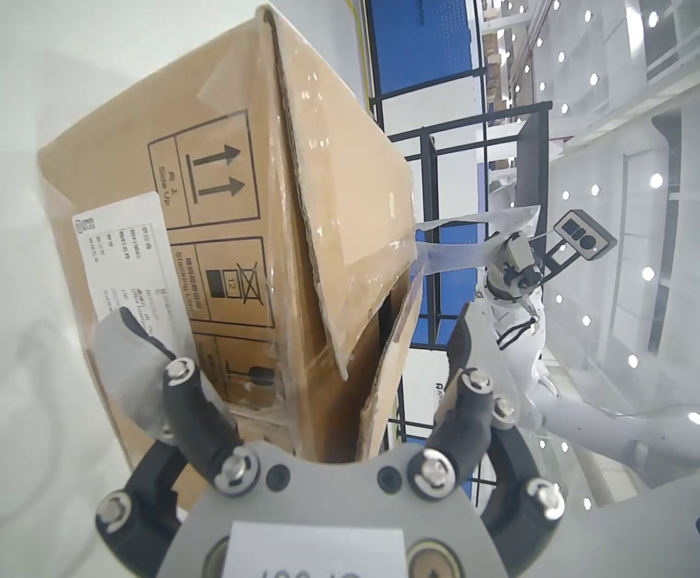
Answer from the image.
Operator: Checking: how far is pixel column 590, row 77 from my camera right now?
Robot: around 12.3 ft
Operator: How far is pixel column 541, row 503 located from pixel column 297, row 322?
Robot: around 0.3 ft
Operator: Which object has the greater depth, pixel column 297, row 322 or pixel column 541, row 503?
Robot: pixel column 297, row 322
Operator: Pixel column 407, row 44 is how far from the camera?
Robot: around 7.9 ft
Operator: What is the depth value of pixel column 576, row 91?
Robot: around 13.3 ft
Operator: If I'm looking through this camera, how far away is pixel column 443, row 34?
Robot: around 7.4 ft
